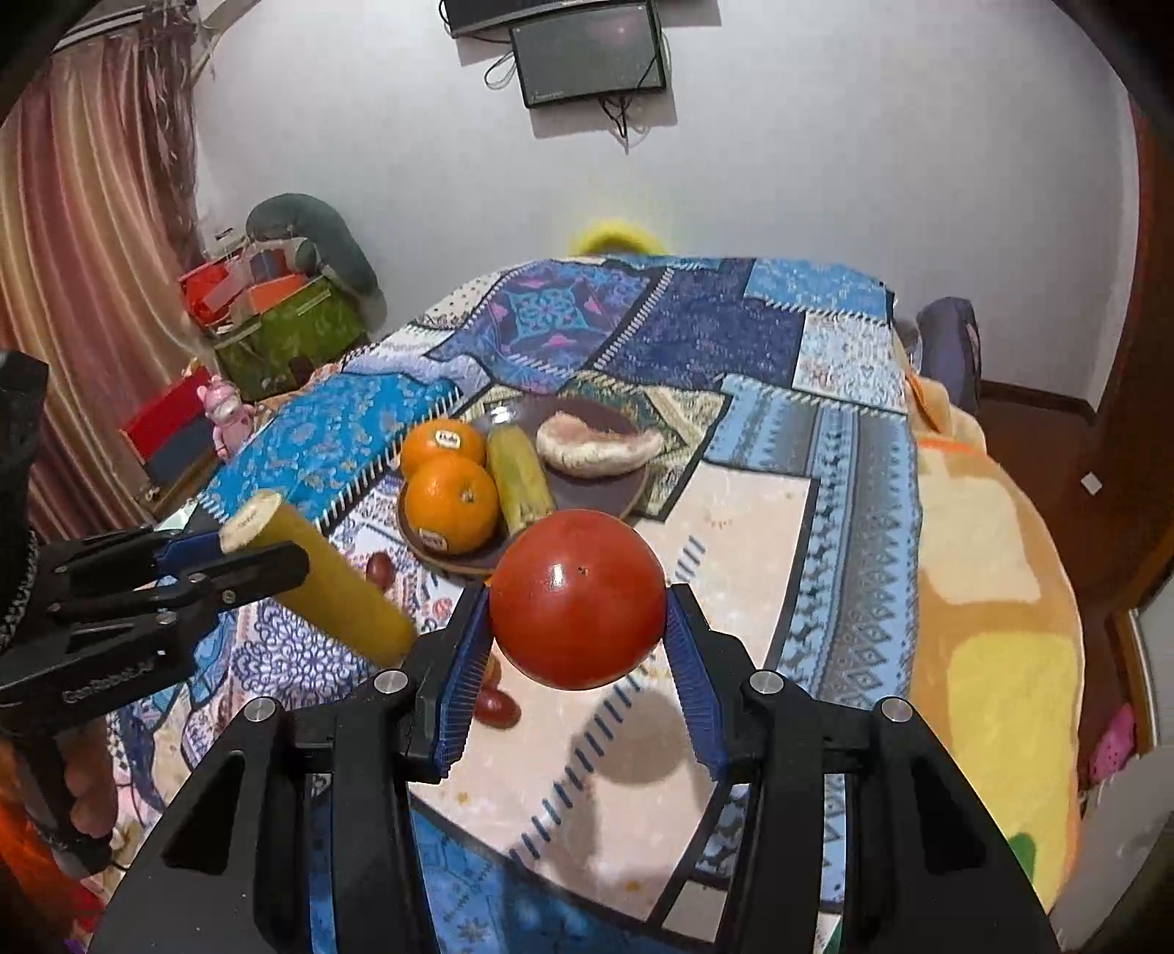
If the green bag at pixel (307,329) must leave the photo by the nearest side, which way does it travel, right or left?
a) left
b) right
a
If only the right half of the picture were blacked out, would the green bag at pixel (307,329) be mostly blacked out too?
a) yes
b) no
b
